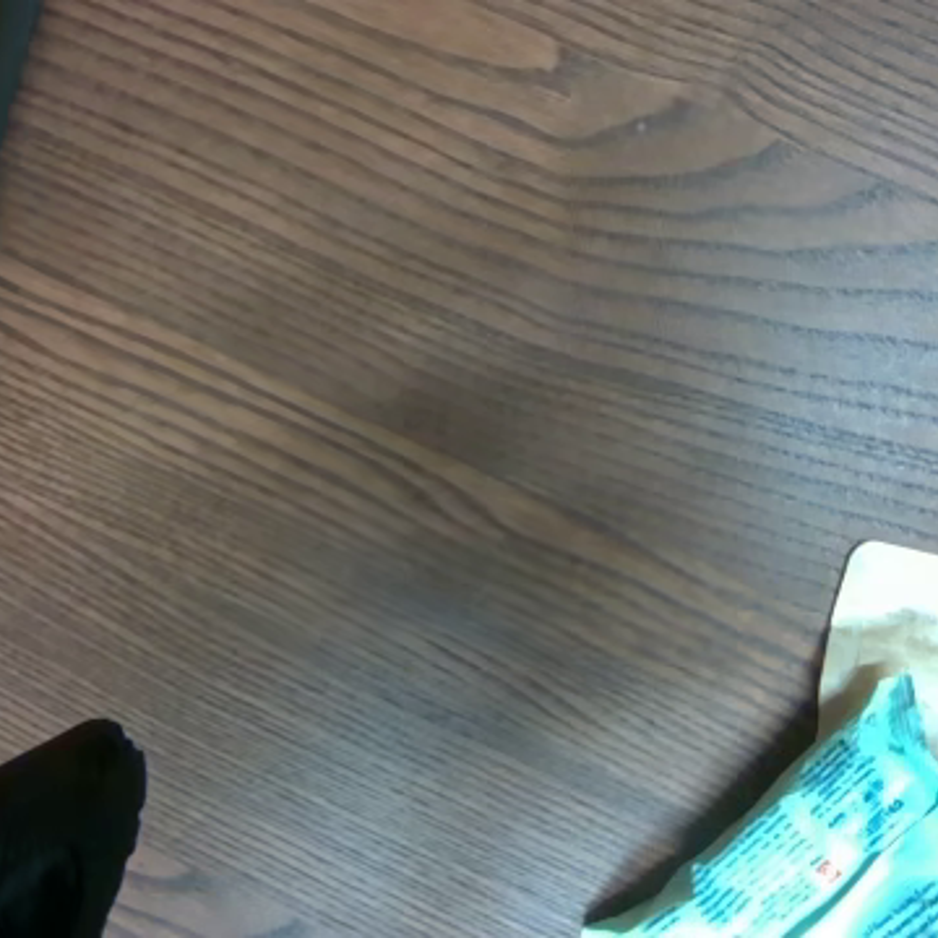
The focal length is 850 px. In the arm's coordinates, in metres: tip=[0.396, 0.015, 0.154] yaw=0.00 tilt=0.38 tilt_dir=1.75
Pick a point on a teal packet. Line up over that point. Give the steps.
Teal packet: at (863, 855)
Spot straight below the gripper: (606, 539)
Gap right in the image: about 0.071 m
Gap up in the image: about -0.077 m
Image right, in the arm's axes = (cos(yaw), sin(yaw)) = (cos(0.00), sin(0.00)) = (1.000, 0.000)
Image up, in the arm's axes = (-sin(yaw), cos(yaw)) = (0.000, 1.000)
Move = gap right * image right + gap up * image up = 0.071 * (1.000, 0.000) + (-0.077) * (0.000, 1.000) = (0.071, -0.077) m
Target = tip + move = (0.396, 0.015) + (0.071, -0.077) = (0.467, -0.062) m
Length of the move = sqrt(0.071^2 + (-0.077)^2) = 0.105 m
Lined up before the move (within 0.02 m)? 0.105 >= 0.02, so no
